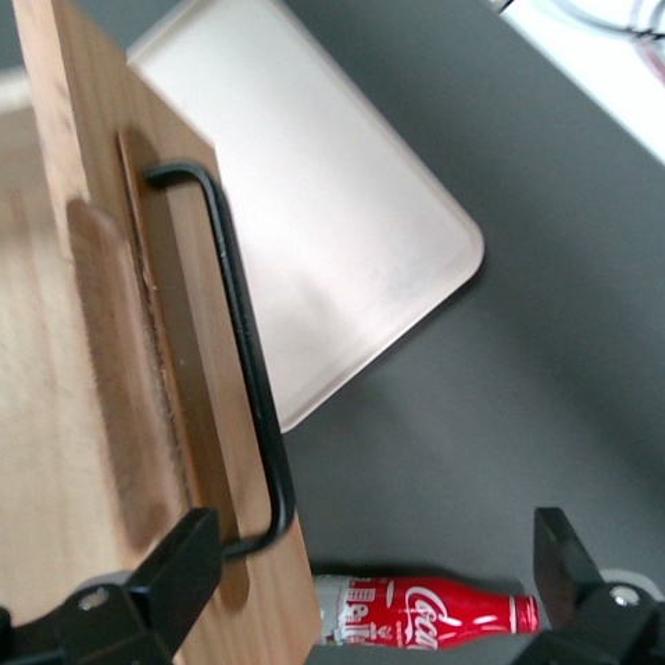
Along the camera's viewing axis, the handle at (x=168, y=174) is 19 centimeters out.
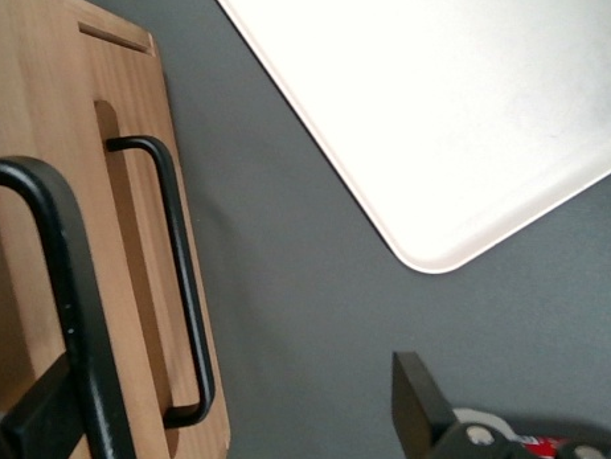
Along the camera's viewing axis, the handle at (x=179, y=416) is 30 centimeters out.
